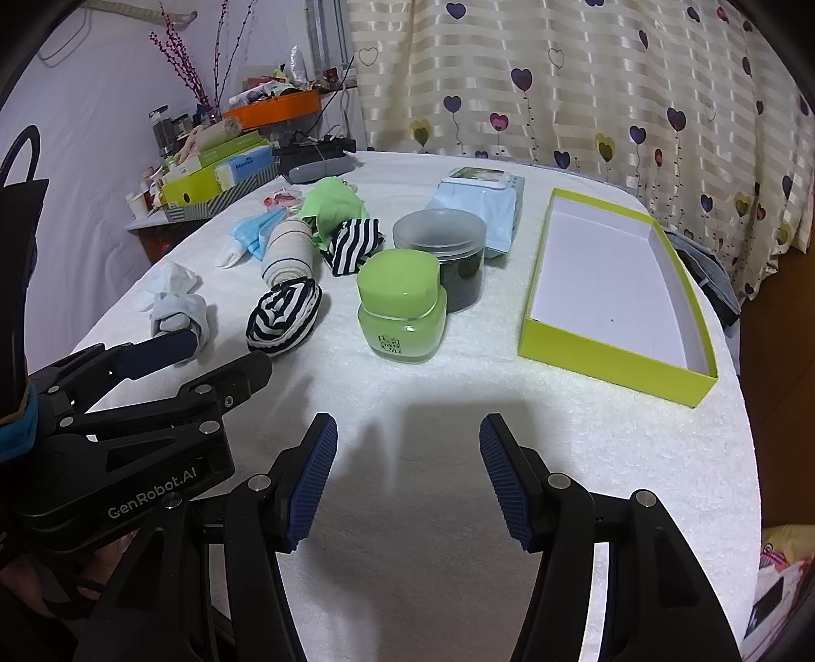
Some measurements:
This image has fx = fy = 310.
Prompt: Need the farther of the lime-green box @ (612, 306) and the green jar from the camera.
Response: the lime-green box

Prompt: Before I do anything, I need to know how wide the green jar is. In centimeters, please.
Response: 5.3 centimetres

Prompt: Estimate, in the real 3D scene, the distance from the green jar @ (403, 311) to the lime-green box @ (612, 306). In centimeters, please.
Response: 18.8 centimetres

